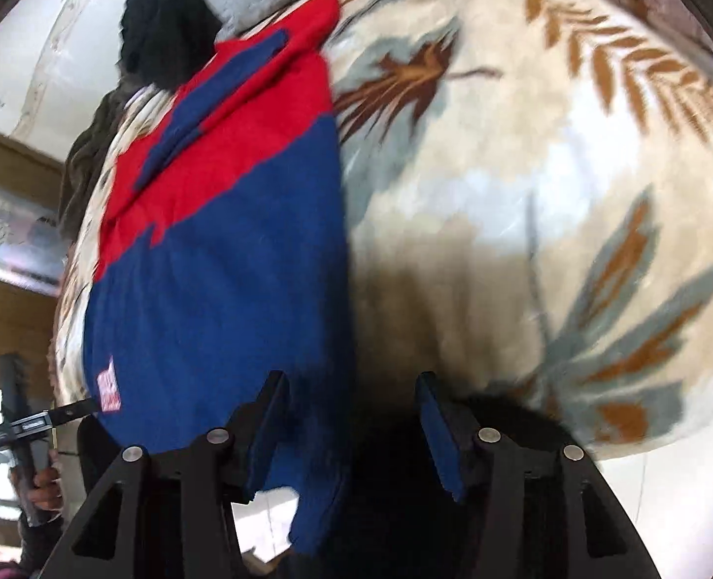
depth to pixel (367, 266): 128 millimeters
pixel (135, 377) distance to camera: 193 millimeters
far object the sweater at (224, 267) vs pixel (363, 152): the sweater at (224, 267)
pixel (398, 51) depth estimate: 149 millimeters
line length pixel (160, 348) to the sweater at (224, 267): 85 millimeters
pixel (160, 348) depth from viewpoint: 180 millimeters
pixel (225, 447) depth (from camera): 68 millimeters
